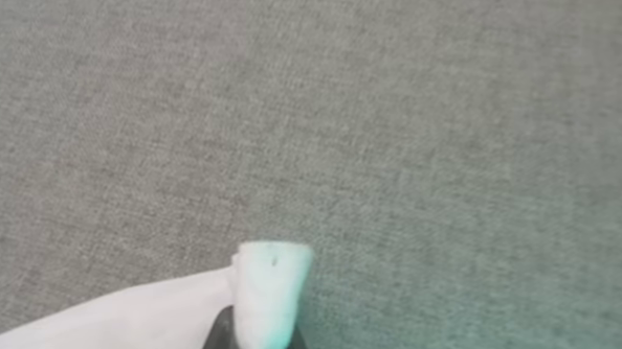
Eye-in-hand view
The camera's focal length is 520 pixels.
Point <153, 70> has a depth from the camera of 12.9cm.
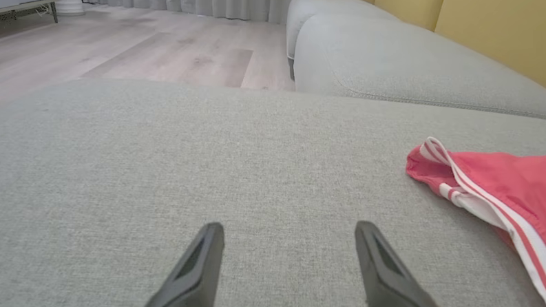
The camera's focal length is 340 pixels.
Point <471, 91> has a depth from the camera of 67.9cm.
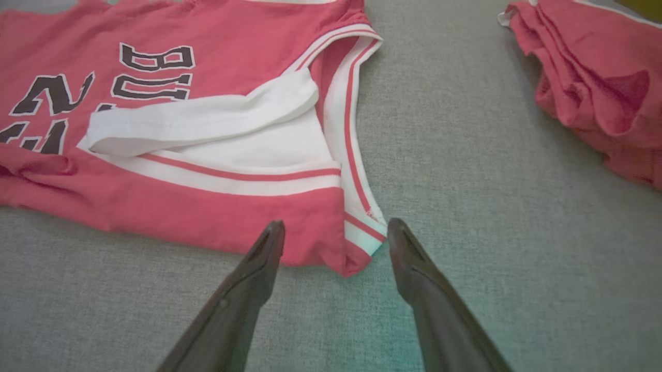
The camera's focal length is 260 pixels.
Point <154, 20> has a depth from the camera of 21.8cm.
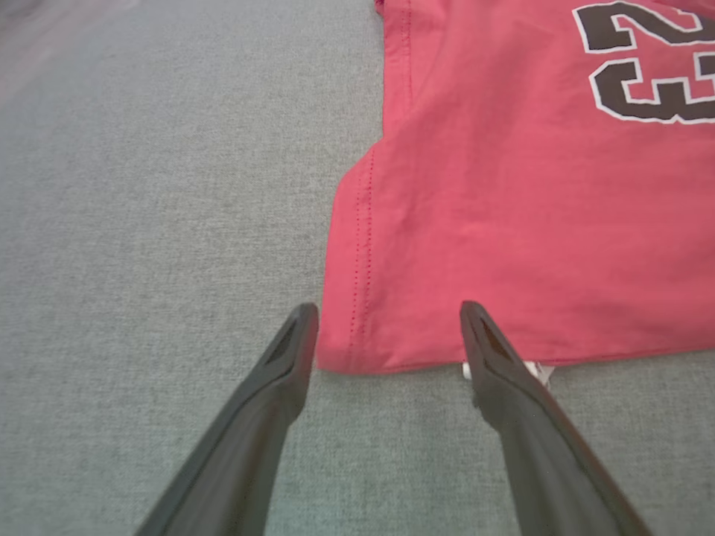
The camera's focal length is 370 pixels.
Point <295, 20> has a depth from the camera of 29.1cm.
